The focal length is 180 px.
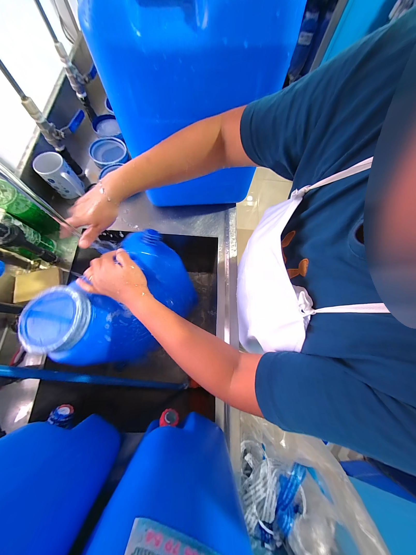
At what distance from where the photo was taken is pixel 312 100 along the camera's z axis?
188 millimetres

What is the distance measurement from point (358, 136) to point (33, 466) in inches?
21.60

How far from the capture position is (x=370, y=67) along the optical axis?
150mm

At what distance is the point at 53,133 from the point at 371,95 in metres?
0.67

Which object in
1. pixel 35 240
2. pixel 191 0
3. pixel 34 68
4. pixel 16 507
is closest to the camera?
pixel 16 507

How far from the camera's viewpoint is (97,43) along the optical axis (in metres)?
0.25

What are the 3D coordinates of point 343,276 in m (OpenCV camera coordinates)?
(0.131, -0.001, 0.169)

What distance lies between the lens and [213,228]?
0.57m

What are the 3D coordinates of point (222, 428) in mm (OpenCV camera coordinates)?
(32, 346, 403)

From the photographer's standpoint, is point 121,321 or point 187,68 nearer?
point 187,68

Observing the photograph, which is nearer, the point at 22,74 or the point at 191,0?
the point at 191,0

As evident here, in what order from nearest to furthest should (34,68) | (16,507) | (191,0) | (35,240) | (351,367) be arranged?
(351,367), (16,507), (191,0), (35,240), (34,68)

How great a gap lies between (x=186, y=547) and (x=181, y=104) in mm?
565

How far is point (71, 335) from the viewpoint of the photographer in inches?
12.24

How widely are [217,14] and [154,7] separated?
0.329ft

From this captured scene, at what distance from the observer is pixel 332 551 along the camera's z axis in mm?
422

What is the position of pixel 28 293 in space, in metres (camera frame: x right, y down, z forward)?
(-0.460, 0.042, 0.449)

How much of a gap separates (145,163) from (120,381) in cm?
59.1

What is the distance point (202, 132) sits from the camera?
296 mm

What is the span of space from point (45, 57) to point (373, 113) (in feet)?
3.69

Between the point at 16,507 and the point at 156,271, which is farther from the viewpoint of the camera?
the point at 156,271

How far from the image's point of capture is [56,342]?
30.5cm

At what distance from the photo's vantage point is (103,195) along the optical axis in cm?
28.6
